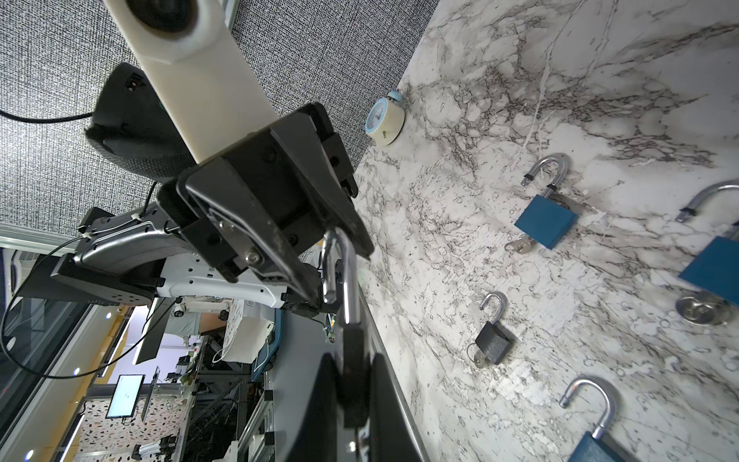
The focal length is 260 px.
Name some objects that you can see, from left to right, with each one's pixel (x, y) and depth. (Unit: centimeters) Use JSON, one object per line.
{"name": "round alarm clock", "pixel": [385, 121], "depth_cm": 54.4}
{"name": "small gray padlock", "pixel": [493, 344], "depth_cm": 27.7}
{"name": "blue padlock", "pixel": [544, 221], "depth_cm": 26.5}

